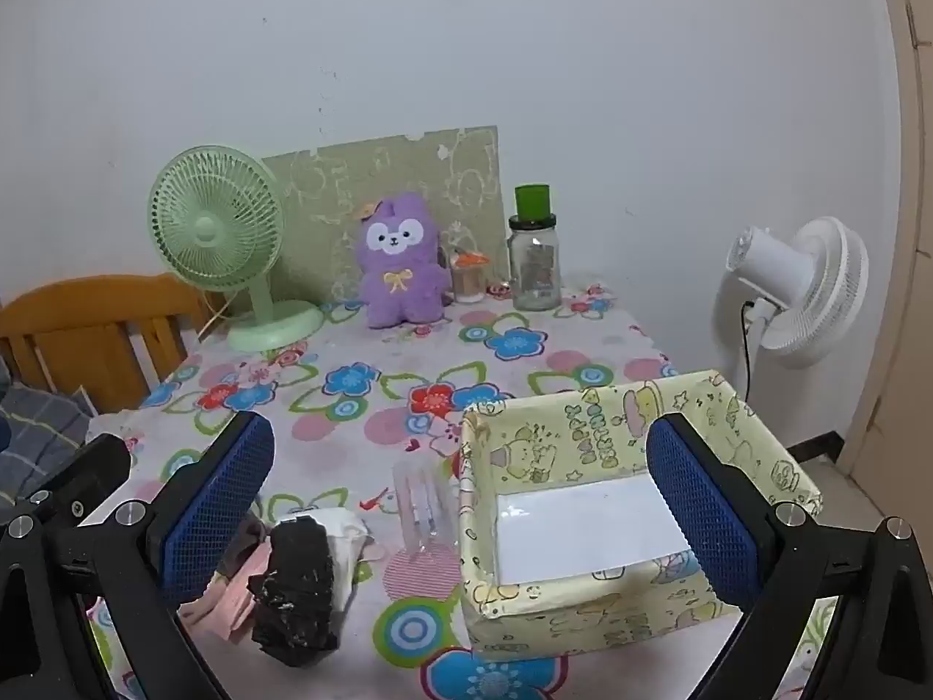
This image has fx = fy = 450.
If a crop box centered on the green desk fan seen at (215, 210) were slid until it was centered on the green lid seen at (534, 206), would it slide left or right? right
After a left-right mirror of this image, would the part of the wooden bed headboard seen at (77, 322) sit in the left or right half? right
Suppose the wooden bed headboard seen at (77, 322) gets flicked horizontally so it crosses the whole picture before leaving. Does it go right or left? right
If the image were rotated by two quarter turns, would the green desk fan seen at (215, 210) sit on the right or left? right
